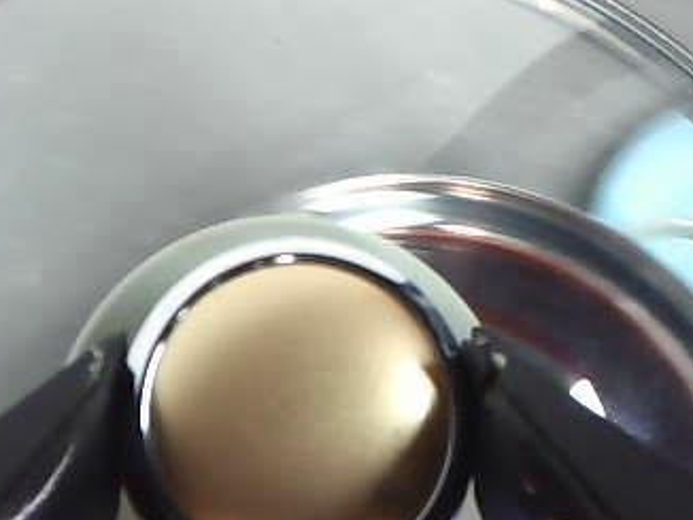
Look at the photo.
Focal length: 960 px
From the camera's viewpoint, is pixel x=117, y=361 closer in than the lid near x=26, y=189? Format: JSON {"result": true}
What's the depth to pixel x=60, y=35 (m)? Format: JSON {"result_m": 0.544}
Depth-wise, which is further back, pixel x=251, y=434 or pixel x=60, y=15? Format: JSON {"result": "pixel x=60, y=15"}
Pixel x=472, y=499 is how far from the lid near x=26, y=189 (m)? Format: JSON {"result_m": 0.414}
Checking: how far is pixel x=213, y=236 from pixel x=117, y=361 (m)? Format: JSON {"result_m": 0.021}
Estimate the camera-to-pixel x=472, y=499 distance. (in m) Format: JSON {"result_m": 0.126}
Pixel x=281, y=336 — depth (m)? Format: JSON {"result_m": 0.114}
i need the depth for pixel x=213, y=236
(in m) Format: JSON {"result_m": 0.130}
